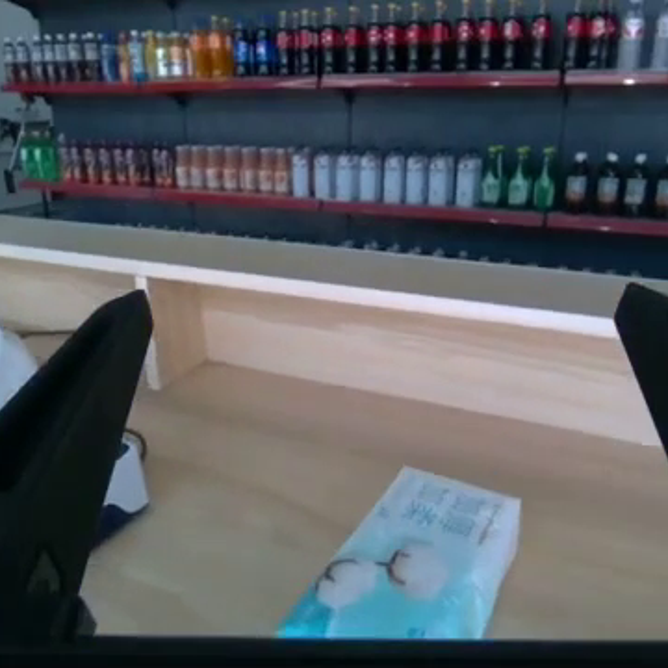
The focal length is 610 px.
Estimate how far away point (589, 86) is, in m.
2.004
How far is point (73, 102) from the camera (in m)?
2.905
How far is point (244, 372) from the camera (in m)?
0.790
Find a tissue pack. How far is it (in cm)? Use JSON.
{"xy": [409, 583], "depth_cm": 38.6}
